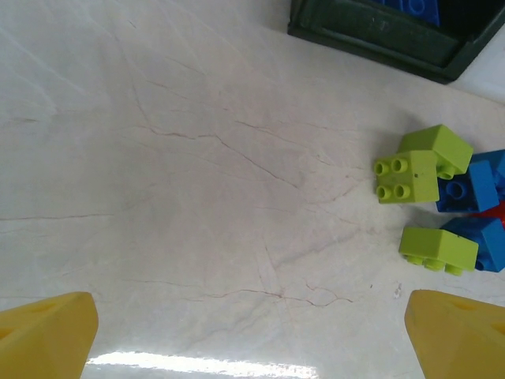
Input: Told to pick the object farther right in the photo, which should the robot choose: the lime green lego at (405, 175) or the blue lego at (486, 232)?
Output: The blue lego
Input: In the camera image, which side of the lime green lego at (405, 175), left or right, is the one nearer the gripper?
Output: Left
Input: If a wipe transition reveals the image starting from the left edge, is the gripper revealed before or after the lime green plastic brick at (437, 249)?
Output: Before
